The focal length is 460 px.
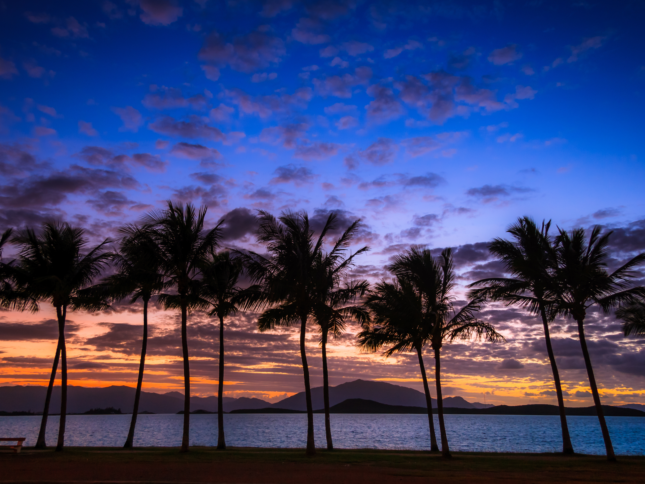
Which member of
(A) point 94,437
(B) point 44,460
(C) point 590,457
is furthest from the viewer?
(A) point 94,437

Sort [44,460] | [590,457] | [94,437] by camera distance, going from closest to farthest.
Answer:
[44,460], [590,457], [94,437]

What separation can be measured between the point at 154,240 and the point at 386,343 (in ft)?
47.2

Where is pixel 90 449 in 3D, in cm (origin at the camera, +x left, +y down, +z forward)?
(1292, 1159, 2499)

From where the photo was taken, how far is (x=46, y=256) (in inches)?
914

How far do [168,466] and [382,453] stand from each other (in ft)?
40.0

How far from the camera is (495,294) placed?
2296cm

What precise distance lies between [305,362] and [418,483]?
9.71 meters

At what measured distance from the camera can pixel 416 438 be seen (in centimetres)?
7965

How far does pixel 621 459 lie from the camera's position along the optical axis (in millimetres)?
20971

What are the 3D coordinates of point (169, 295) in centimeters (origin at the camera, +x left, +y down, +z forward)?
(810, 286, 2382)

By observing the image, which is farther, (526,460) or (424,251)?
(424,251)

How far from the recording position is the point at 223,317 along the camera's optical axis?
26.8 m

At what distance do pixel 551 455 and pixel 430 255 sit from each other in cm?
1137

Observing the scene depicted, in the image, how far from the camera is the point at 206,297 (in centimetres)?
2807

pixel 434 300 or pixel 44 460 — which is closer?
pixel 44 460

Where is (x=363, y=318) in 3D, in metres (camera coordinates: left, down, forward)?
(-2.25, 4.24, 25.13)

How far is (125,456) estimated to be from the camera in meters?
20.2

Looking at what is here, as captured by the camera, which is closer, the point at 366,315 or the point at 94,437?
the point at 366,315

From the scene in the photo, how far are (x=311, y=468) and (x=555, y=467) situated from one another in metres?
9.10

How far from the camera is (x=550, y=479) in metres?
13.6

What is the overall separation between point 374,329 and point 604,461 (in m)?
12.5

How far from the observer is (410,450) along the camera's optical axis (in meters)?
27.0
